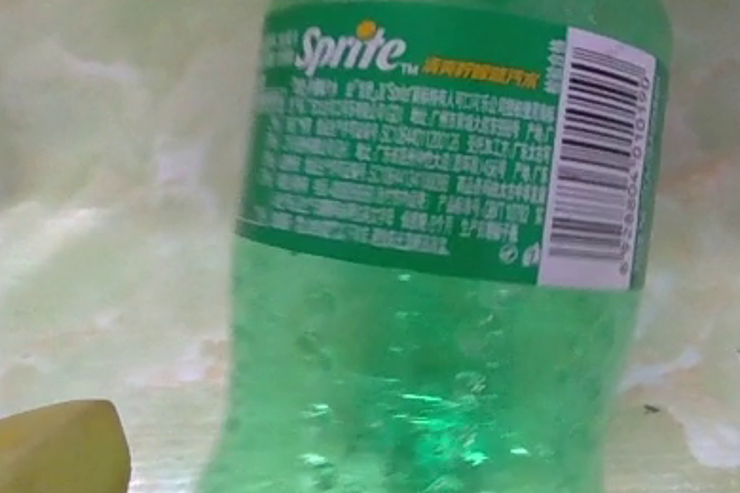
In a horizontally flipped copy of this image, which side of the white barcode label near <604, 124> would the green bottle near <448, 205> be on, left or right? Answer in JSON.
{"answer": "right"}

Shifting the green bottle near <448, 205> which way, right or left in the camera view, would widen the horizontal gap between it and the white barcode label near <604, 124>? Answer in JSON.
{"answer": "left"}

